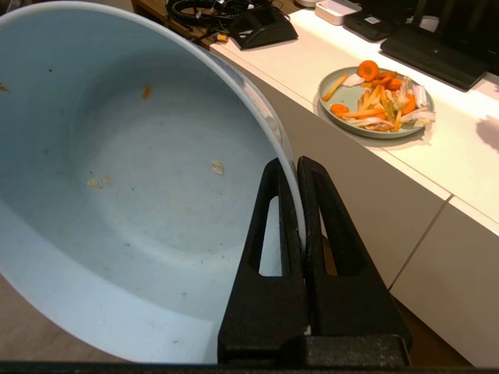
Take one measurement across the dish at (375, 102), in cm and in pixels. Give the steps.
True size ≈ 19.9 cm
Edges: (322, 80), (427, 124)
Size in pixels = √((427 - 322)² + (124 - 80)²) = 114 px
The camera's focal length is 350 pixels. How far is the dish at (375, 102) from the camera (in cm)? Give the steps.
Depth = focal length × true size / size in pixels = 350 × 19.9 / 114 = 61.1 cm
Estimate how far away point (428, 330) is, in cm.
78.2
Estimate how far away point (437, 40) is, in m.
0.756
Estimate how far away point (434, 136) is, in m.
0.581
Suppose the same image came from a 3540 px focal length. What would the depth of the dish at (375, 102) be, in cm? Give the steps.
Depth = focal length × true size / size in pixels = 3540 × 19.9 / 114 = 617.9 cm
